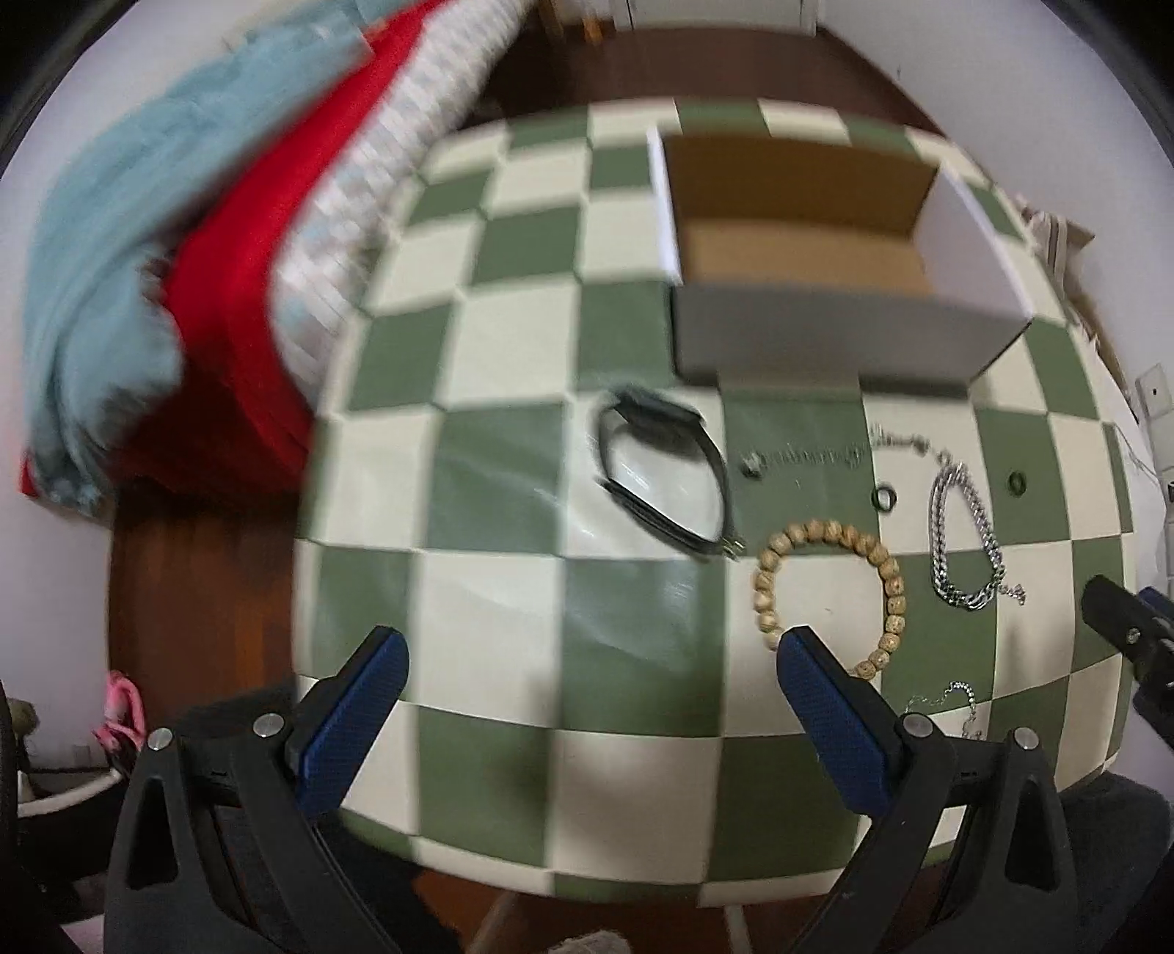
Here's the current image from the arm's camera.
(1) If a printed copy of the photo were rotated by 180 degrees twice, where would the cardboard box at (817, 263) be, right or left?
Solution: right
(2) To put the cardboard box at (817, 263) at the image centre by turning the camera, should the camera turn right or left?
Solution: right
